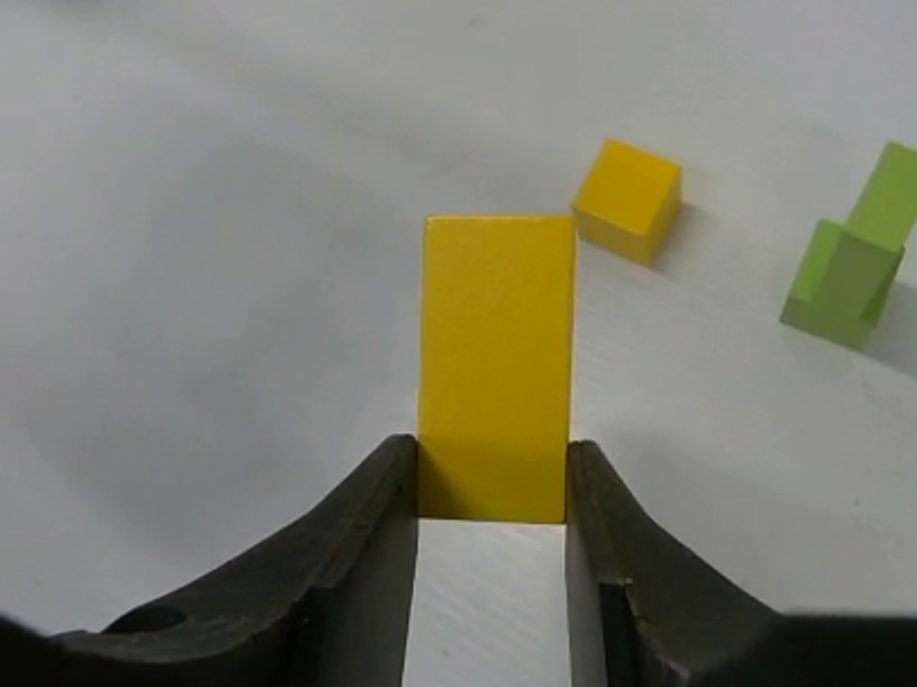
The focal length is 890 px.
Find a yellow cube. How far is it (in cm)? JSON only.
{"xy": [626, 199], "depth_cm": 26.1}
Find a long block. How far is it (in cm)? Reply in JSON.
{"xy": [495, 364], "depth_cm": 14.3}
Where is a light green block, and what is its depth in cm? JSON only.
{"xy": [863, 245], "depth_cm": 19.8}
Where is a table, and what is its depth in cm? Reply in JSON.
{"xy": [190, 308], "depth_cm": 30.4}
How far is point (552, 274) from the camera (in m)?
0.14
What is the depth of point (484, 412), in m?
0.14
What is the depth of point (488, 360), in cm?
14.3
